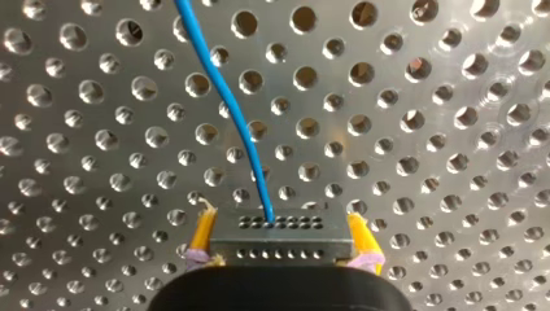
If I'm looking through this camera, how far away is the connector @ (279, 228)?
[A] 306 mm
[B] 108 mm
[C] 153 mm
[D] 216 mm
[B] 108 mm
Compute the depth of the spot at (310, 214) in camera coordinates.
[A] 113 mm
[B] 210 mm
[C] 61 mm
[A] 113 mm
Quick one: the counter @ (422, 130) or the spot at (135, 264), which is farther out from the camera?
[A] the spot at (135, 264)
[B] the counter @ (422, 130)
[A] the spot at (135, 264)
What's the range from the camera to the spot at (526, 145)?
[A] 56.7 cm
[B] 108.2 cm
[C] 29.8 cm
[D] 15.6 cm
[D] 15.6 cm
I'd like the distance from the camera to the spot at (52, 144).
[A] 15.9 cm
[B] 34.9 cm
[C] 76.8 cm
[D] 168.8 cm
[A] 15.9 cm
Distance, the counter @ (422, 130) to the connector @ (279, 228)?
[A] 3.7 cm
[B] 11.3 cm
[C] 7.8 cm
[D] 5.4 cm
[C] 7.8 cm
